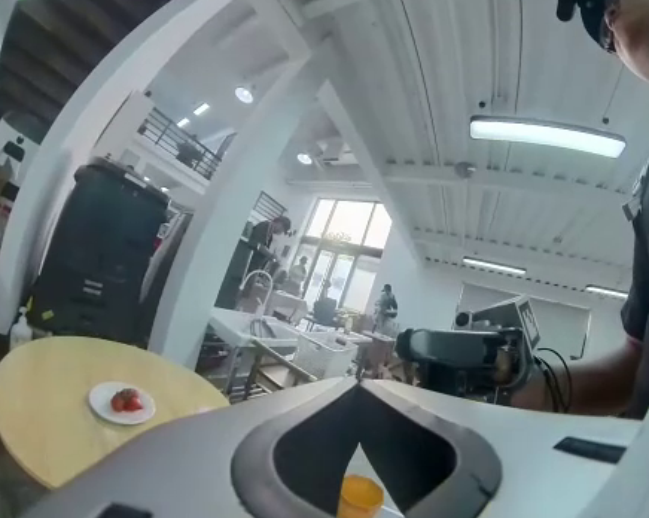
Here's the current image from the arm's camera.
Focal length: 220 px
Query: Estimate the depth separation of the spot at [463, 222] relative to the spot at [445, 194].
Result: 0.38 metres.
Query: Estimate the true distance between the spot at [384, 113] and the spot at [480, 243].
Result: 2.73 metres.
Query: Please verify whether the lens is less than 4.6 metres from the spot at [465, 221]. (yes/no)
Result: Yes.
